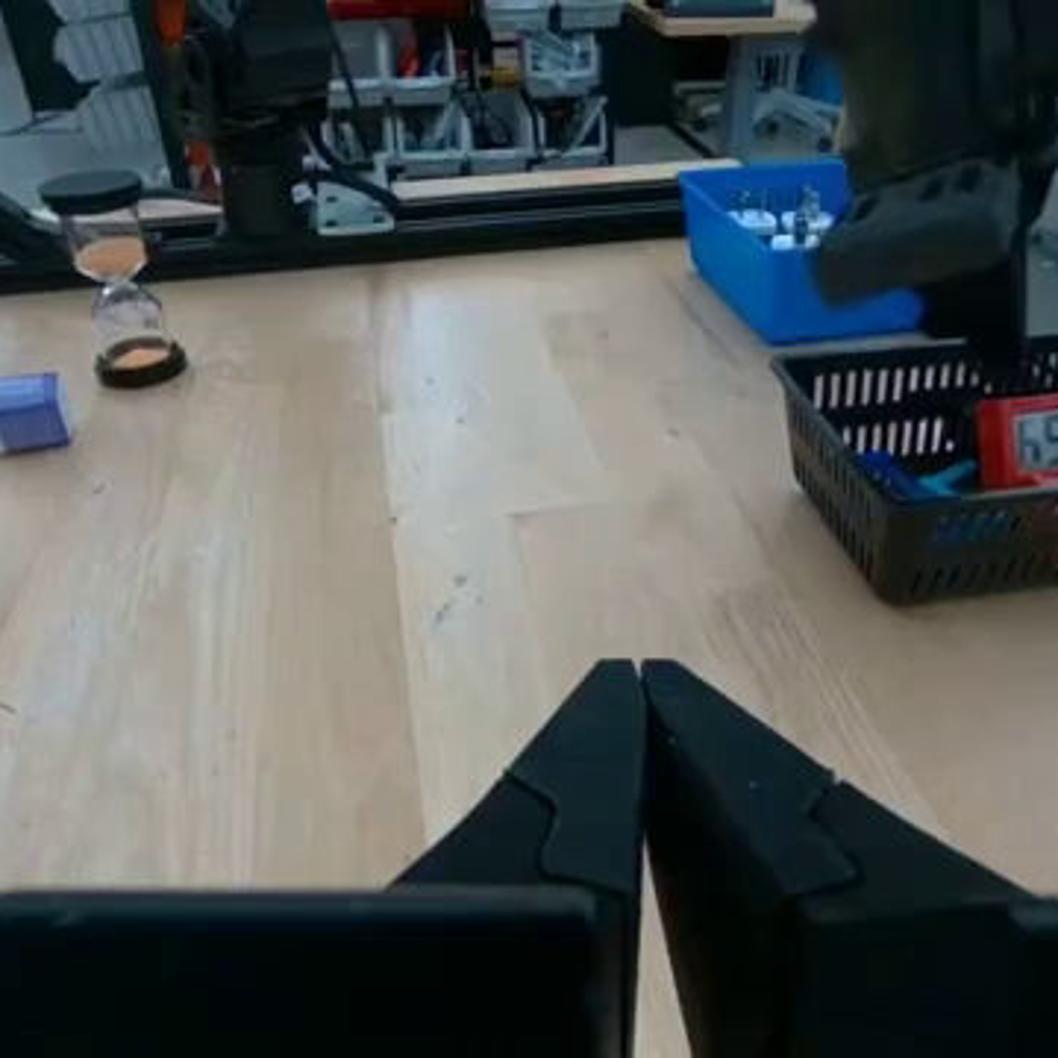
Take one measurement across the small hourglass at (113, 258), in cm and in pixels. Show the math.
Physical size ≈ 10.3 cm
Endpoints: (87, 175), (152, 382)
Size in the image = √((152 − 87)² + (382 − 175)²) = 217 px
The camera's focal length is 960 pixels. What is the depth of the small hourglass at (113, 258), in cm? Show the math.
Depth = focal length × physical size / size in the image = 960 × 10.3 / 217 = 45.6 cm
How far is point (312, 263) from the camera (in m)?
0.629
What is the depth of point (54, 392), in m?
0.433
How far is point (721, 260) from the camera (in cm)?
55.4
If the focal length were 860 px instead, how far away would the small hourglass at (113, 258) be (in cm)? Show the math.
Depth = focal length × physical size / size in the image = 860 × 10.3 / 217 = 40.8 cm
